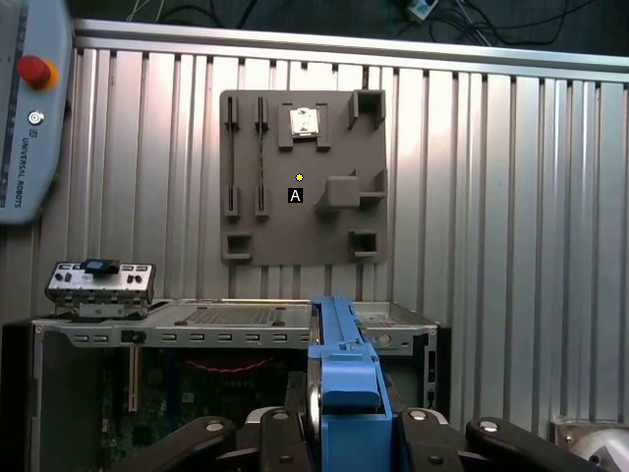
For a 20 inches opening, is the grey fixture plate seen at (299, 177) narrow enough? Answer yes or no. Yes
